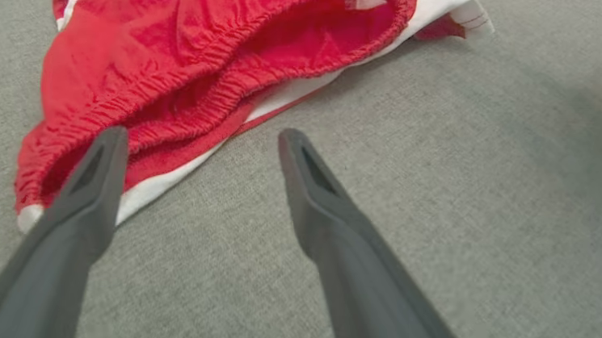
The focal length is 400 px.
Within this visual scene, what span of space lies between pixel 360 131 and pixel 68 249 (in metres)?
0.157

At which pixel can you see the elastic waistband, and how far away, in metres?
[199, 75], 0.161 metres

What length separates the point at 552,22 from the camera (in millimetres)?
322

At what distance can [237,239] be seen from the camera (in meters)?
0.153

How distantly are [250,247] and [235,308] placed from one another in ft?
0.074

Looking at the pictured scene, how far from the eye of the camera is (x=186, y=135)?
157 millimetres

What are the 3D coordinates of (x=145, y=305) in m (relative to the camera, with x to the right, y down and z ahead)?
(-0.052, 0.046, 0.131)

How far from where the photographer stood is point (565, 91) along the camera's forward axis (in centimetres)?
26.7

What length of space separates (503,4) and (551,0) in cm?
5.4

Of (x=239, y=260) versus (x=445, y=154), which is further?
(x=445, y=154)

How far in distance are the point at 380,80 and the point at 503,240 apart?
3.82 inches

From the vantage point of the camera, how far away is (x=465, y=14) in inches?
9.75

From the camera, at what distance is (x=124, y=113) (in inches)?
5.60

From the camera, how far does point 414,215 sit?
0.599 ft

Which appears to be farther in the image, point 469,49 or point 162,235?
point 469,49

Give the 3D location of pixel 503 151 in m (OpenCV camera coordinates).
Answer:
(0.099, -0.010, 0.220)

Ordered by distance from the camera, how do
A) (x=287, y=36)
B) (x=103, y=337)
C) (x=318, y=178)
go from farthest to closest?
1. (x=287, y=36)
2. (x=103, y=337)
3. (x=318, y=178)

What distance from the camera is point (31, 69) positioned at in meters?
0.179
